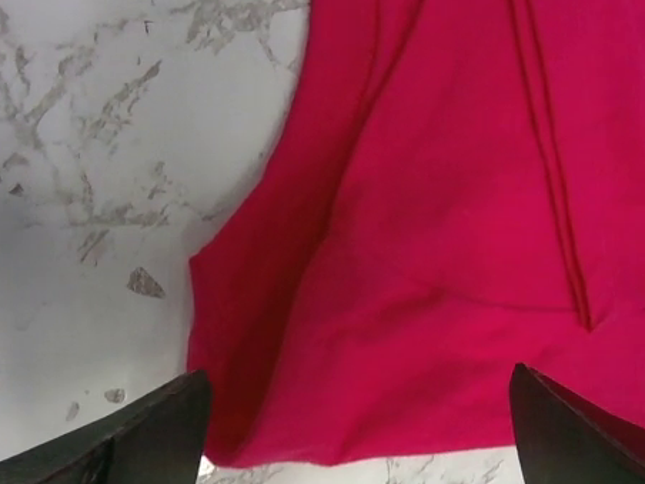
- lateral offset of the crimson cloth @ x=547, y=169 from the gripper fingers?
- Right: 70 millimetres.
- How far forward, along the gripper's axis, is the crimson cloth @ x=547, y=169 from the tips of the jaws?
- Approx. 93 millimetres.
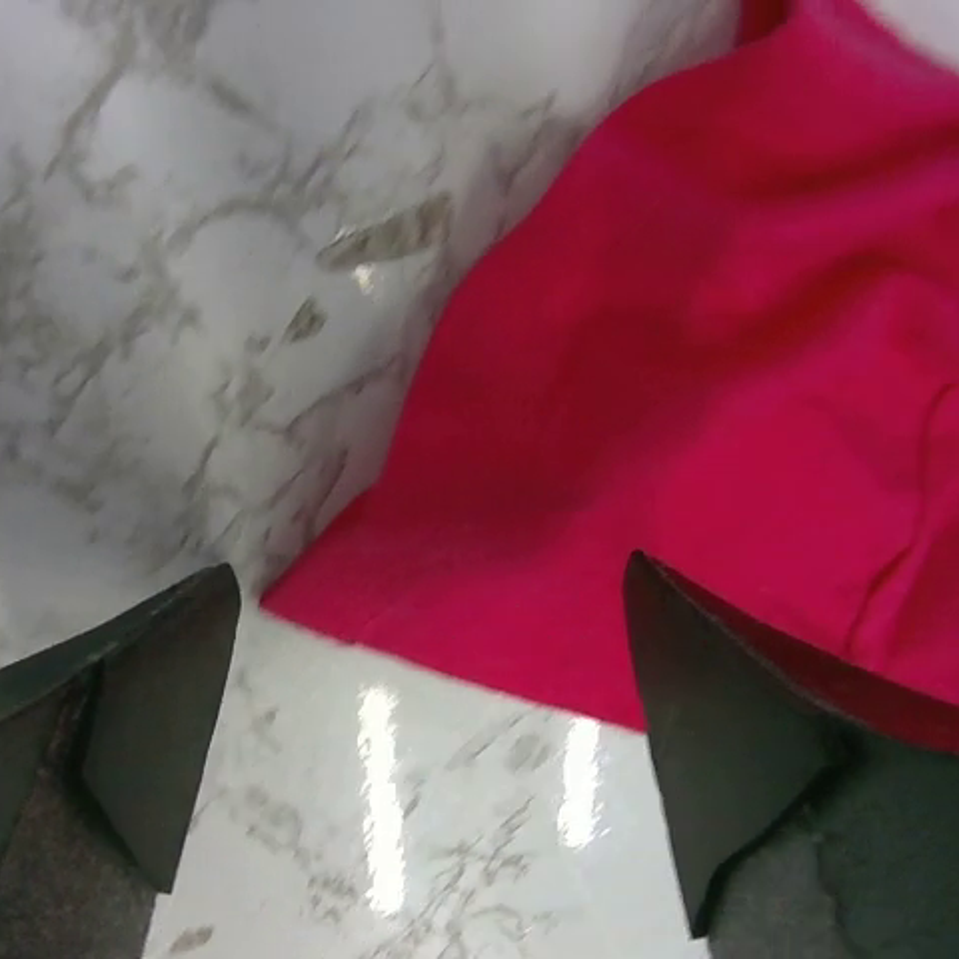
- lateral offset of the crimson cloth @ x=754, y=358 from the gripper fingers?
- Right: 70 millimetres.
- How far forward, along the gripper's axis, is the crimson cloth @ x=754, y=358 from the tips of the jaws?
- Approx. 44 millimetres.
